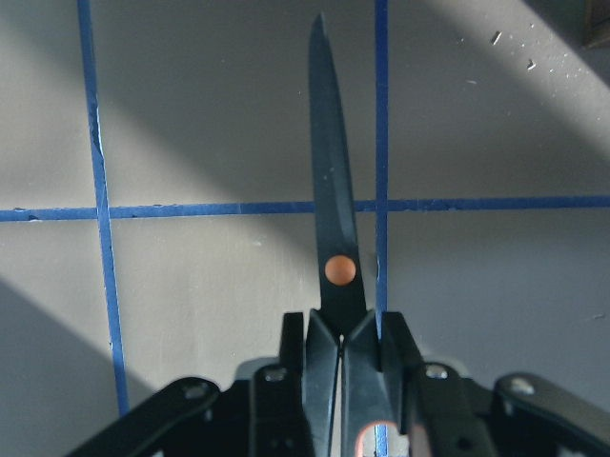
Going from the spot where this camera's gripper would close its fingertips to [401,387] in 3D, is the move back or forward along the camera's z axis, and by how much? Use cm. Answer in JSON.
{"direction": "back", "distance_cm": 3.9}

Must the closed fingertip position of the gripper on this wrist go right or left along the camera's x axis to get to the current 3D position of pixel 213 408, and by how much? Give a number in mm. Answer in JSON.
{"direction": "left", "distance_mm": 35}

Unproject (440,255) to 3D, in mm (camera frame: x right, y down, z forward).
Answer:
(109, 24, 379)

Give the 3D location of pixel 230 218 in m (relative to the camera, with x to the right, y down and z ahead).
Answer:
(-0.070, -0.007, 0.376)

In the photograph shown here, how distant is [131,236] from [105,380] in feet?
0.451

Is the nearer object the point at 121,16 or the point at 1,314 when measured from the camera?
the point at 121,16

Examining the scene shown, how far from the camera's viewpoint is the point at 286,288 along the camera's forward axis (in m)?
0.386

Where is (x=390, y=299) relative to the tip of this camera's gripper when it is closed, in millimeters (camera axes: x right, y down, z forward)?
(56, 24, 227)

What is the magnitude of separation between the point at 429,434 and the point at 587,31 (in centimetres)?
37.6

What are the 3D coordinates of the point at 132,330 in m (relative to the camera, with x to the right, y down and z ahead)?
(-0.160, 0.092, 0.395)

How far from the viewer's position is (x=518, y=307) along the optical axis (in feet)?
1.269

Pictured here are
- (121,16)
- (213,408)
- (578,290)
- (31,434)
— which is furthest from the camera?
(31,434)

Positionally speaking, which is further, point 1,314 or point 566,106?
point 1,314

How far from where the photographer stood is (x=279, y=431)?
0.081 m

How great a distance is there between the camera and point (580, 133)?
0.362 meters

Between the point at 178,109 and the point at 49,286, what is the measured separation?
7.62 inches

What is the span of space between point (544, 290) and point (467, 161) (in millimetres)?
133

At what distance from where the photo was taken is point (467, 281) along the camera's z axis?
15.08 inches

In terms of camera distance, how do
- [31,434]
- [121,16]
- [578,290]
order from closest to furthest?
[121,16]
[578,290]
[31,434]

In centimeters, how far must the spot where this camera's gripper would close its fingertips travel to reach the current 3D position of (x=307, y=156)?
23.0

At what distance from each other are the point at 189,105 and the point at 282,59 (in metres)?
0.084

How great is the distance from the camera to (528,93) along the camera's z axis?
357mm

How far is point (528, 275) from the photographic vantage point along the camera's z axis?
15.03 inches

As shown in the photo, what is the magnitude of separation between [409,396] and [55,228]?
1.197 ft

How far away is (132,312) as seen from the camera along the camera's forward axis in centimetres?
39.2

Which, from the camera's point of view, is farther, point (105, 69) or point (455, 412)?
point (105, 69)

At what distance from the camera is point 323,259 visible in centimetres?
14.7
